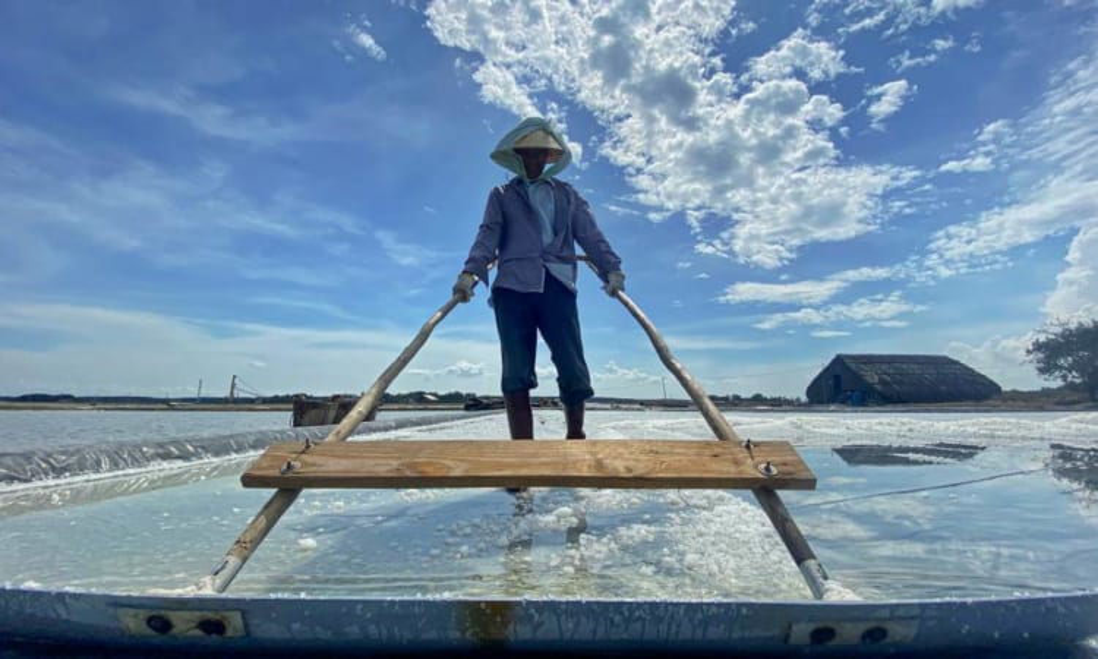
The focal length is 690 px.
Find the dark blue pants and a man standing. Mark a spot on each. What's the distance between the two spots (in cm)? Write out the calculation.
Dark blue pants: pixel (554, 334), depth ≈ 319.8 cm
Man standing: pixel (539, 270), depth ≈ 315.7 cm
Gap in the image plane ≈ 30.3 cm
Depth gap = 319.8 - 315.7 = 4.1 cm
Total distance = √(gap in the image plane² + depth gap²) = √(30.3² + 4.1²) = 30.6 cm
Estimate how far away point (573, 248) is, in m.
3.334
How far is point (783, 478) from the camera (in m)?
1.783
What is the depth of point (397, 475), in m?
1.796
